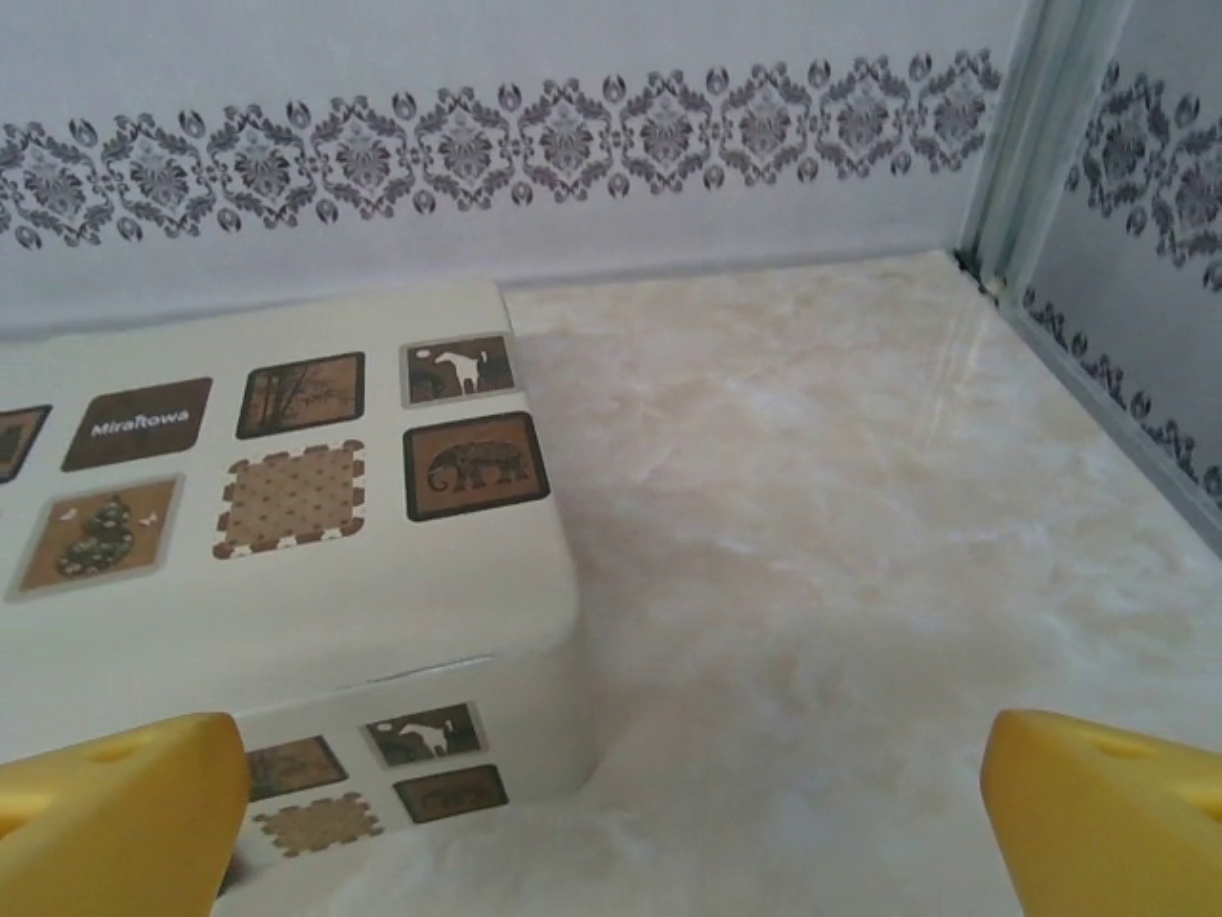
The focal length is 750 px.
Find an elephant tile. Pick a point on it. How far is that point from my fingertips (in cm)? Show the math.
Where the fingertips would meet: at (616, 750), depth ≈ 9.3 cm
Elephant tile: at (482, 463), depth ≈ 21.7 cm
Ahead = object depth - fingertip depth = 21.7 - 9.3 = 12.4 cm
Right of the fingertips ≈ -3.8 cm
Down from the fingertips ≈ -3.6 cm
Straight-line distance = √(ahead² + right² + down²) = √(12.4² + (-3.8)² + (-3.6)²) = 13.5 cm
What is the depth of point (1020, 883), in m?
0.088
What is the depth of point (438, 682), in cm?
17.7
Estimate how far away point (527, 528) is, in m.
0.200
